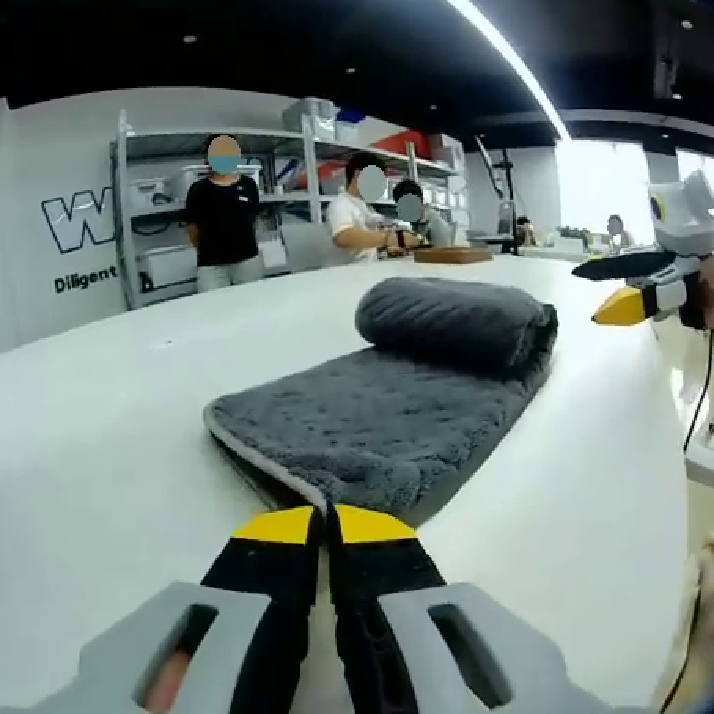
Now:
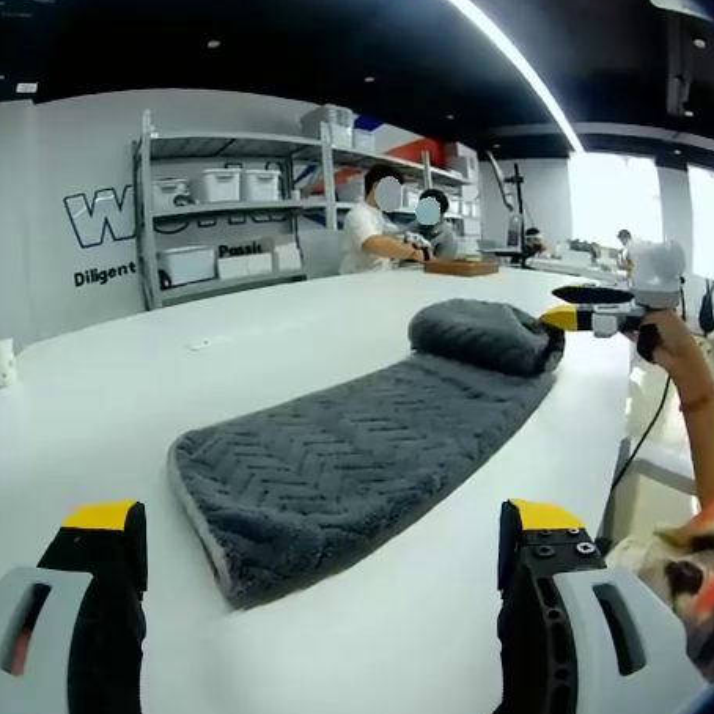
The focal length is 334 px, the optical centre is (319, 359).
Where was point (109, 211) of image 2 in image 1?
[88, 214]
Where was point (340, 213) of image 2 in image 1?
[324, 206]
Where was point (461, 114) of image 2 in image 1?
[445, 104]
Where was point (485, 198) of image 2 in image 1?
[472, 189]
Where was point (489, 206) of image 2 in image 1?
[477, 196]
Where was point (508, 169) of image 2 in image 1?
[496, 155]
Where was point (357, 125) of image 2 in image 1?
[339, 117]
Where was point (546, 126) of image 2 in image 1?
[532, 114]
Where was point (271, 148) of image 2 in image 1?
[252, 144]
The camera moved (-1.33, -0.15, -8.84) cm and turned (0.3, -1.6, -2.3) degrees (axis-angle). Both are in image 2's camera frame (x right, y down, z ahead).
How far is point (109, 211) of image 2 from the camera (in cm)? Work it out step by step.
Same point in image 1: (88, 214)
Lens distortion: too large to triangulate
Depth ≈ 207.5 cm
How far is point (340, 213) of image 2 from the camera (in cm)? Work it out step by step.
Same point in image 1: (324, 206)
Lens distortion: too large to triangulate
Depth ≈ 322.6 cm
